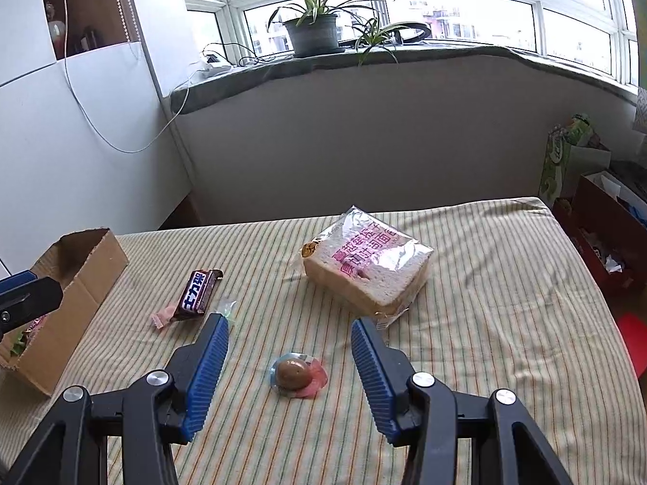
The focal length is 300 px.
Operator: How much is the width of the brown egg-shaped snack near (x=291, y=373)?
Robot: 2.7 centimeters.
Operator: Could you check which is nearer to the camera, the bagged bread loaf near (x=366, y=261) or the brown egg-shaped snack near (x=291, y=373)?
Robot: The brown egg-shaped snack.
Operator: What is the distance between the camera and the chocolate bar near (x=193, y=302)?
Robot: 28.7 centimeters.
